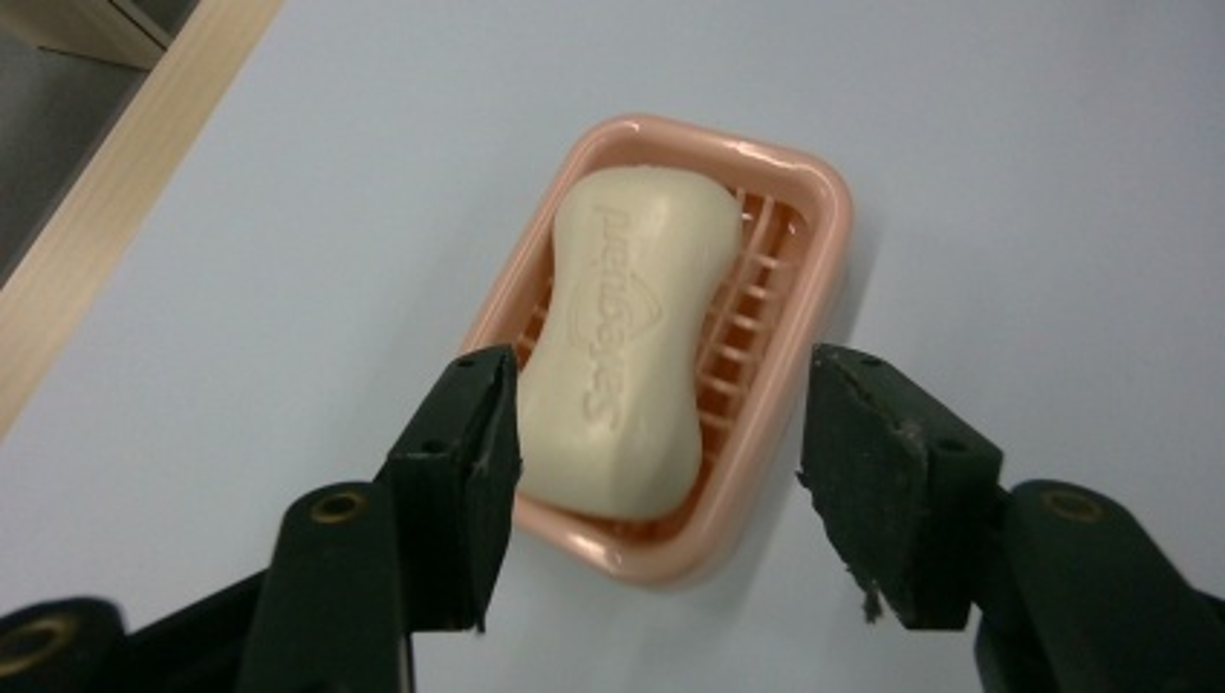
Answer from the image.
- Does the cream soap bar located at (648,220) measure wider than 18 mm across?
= Yes
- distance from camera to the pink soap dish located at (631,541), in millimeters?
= 149
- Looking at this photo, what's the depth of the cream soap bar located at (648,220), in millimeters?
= 158
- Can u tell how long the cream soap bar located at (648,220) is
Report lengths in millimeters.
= 89
